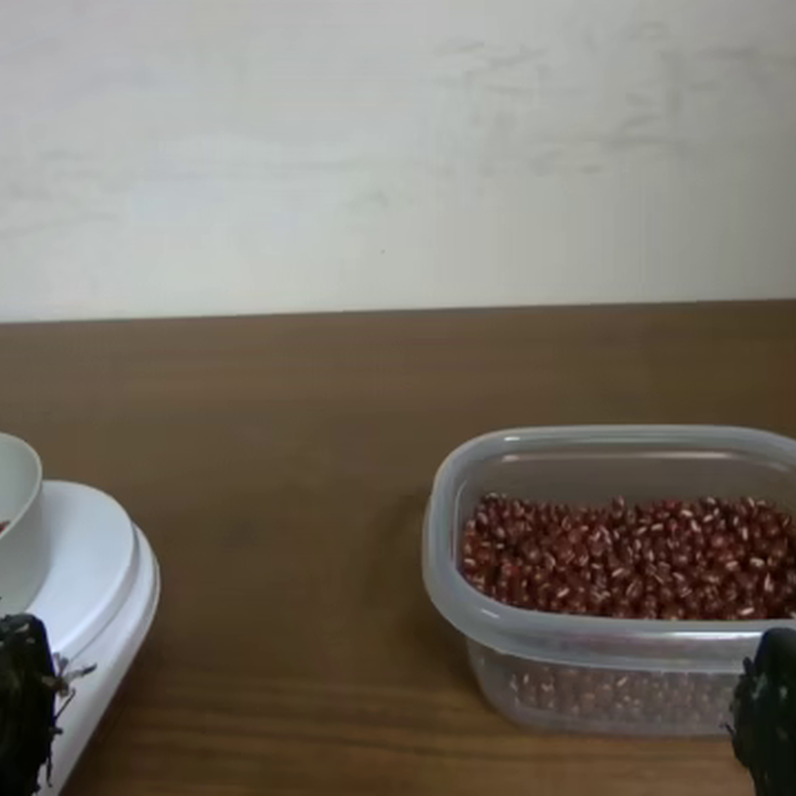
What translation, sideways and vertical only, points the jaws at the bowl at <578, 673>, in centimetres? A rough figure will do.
right 6, down 11
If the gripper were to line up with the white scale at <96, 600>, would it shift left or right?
left
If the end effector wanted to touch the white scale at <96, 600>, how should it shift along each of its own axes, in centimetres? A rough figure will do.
left 13, down 13, forward 16
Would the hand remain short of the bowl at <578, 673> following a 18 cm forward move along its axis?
no
